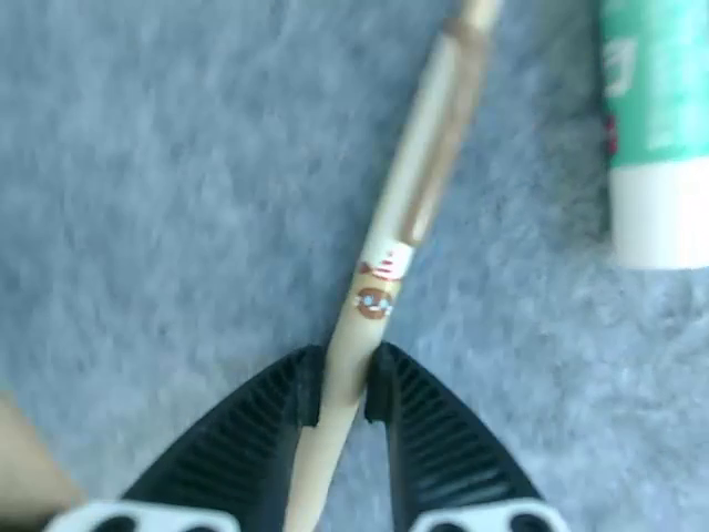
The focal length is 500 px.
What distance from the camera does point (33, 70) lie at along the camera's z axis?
11.5 cm

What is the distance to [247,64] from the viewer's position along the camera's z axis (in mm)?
114

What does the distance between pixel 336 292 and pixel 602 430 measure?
7.4 cm

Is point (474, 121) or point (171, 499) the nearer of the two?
point (171, 499)

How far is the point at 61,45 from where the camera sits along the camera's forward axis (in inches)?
4.51

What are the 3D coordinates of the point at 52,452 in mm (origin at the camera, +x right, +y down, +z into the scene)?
(-81, 48, 128)

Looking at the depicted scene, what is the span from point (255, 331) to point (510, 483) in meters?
0.068

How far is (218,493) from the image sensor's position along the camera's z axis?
0.080m

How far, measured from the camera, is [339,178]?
117 mm

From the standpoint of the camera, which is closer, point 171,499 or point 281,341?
point 171,499

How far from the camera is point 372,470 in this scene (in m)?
0.127

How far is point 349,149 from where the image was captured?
116 mm

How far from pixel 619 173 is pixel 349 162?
58mm

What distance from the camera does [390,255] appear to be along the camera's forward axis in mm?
113

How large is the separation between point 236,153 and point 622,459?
0.394 feet

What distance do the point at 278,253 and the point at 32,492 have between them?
8.5 centimetres

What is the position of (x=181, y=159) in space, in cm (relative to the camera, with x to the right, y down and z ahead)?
(-4.4, -2.5, 11.8)

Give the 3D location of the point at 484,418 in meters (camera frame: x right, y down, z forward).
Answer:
(0.029, 0.038, 0.125)

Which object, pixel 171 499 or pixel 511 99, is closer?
pixel 171 499

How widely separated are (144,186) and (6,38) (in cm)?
4.6

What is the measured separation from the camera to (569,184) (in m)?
0.116
